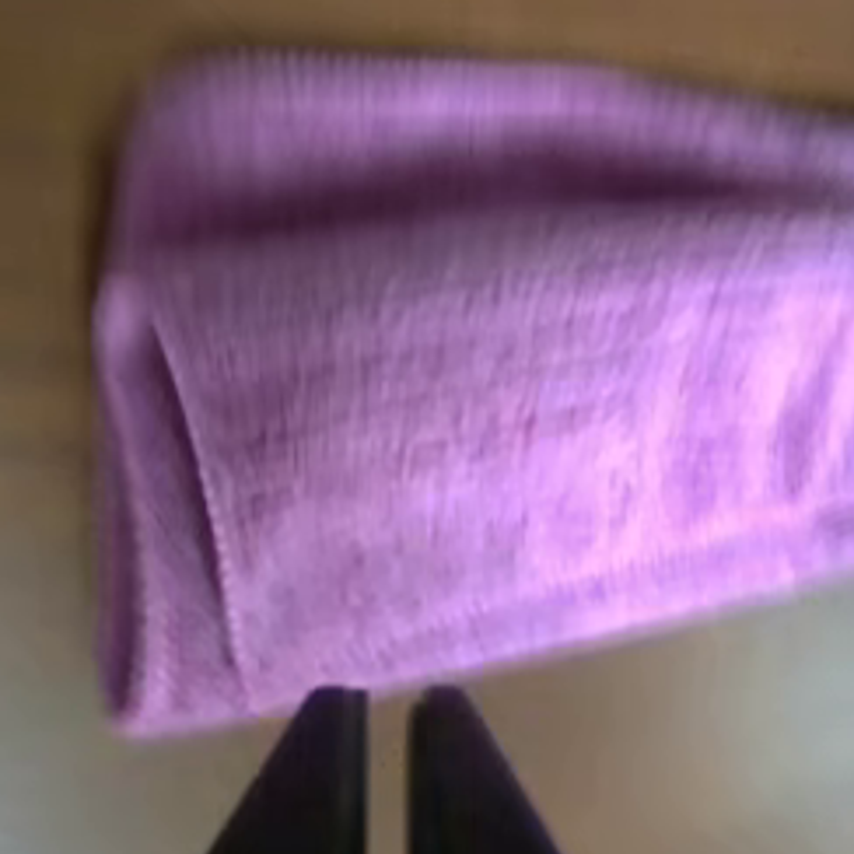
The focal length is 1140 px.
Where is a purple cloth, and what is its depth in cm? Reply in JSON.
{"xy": [593, 344], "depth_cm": 21.4}
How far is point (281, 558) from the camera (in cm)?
19.8
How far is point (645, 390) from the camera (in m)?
0.223
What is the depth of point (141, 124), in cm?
19.5
